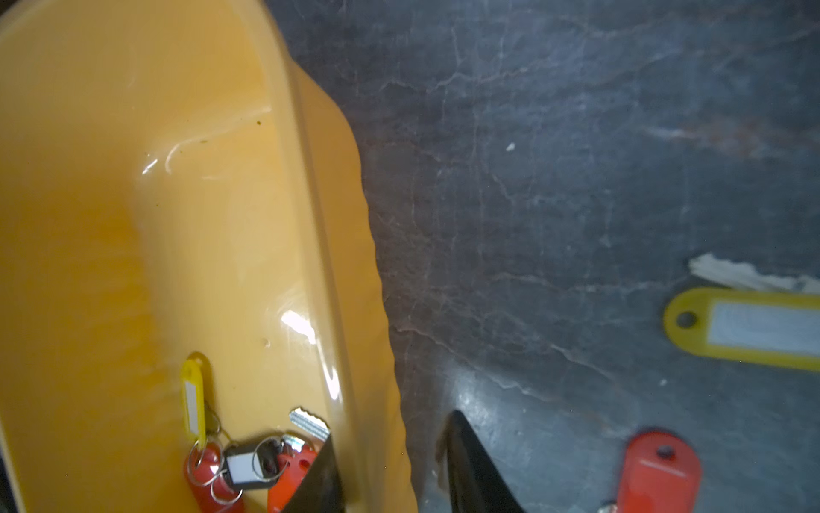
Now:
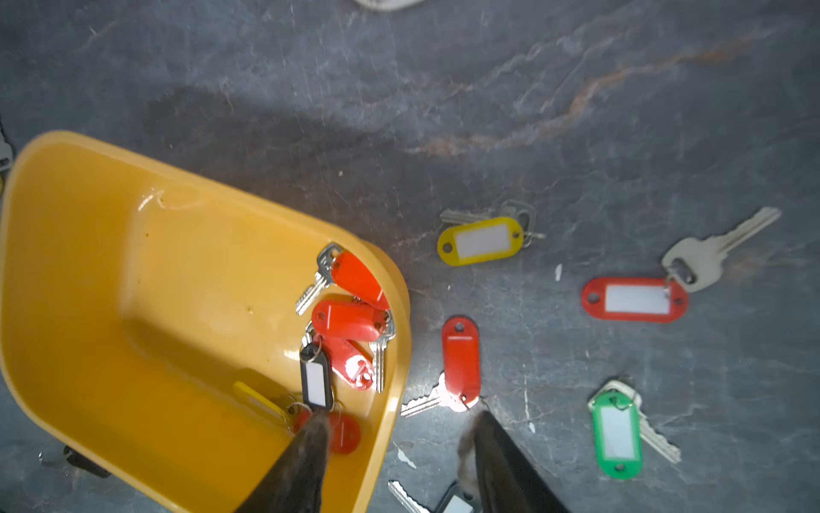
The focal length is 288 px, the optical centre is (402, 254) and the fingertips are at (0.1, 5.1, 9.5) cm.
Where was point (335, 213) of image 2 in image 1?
[484, 211]
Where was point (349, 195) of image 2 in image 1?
[518, 187]
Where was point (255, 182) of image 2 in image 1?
[358, 131]
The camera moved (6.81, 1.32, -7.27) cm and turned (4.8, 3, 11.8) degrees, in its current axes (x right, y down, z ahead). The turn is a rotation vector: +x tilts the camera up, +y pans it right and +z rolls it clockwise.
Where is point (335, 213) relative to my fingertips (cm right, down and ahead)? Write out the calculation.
In image 1: (484, 211)
Lens distortion: small
Corrected for the turn = (484, 211) rotated by (-4.8, -3, -11.8) degrees = (459, 222)
Disparity in x = 459 - 335 = 124 px
Pixels from centre = 459 - 402 = 57 px
Depth = (focal length * move right - pixels from centre * move ahead) / disparity = (288 * 6.81 - 57 * (-7.27)) / 124 = (1961.28 - (-414.39)) / 124 = 2375.67 / 124 = 19.2 cm
Right of the camera = (x - centre x) * depth / focal length = (335 - 402) * 19.2 / 288 = -4.5 cm
Down from the camera = (y - centre y) * depth / focal length = (213 - 254) * 19.2 / 288 = -2.7 cm
From the fingertips = (right, down, depth) - fingertips = (-4.5, -2.7, 19.2) - (0.1, 5.1, 9.5) = (-4.6, -7.8, 9.7) cm
Would the fingertips close on that exact spot? no
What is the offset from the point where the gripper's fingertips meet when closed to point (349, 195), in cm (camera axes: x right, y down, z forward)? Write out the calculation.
In image 1: (518, 187)
Lens distortion: small
Corrected for the turn = (518, 187) rotated by (-4.8, -3, -11.8) degrees = (486, 193)
Disparity in x = 486 - 349 = 137 px
Pixels from centre = 486 - 402 = 84 px
Depth = (focal length * move right - pixels from centre * move ahead) / disparity = (288 * 6.81 - 84 * (-7.27)) / 137 = (1961.28 - (-610.68)) / 137 = 2571.96 / 137 = 18.8 cm
Right of the camera: about -3.4 cm
Down from the camera: about -3.6 cm
From the fingertips = (right, down, depth) - fingertips = (-3.4, -3.6, 18.8) - (0.1, 5.1, 9.5) = (-3.5, -8.7, 9.3) cm
Would the fingertips close on that exact spot? no
